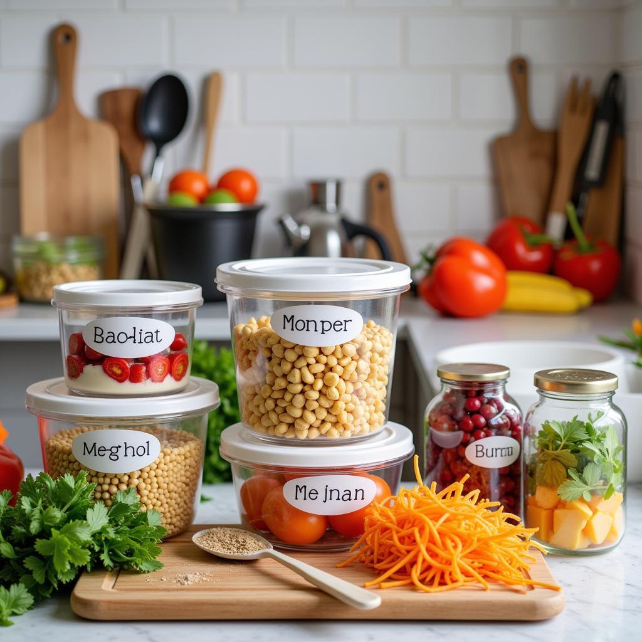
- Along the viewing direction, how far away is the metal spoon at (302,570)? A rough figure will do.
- 0.98 metres.
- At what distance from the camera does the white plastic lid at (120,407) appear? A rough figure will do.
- Looks like 1.07 metres.
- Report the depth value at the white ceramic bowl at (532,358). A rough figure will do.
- 1.39 metres from the camera.
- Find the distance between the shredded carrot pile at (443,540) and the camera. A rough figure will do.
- 1.00 metres, roughly.
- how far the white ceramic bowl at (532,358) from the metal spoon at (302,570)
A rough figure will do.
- Looks like 0.49 metres.
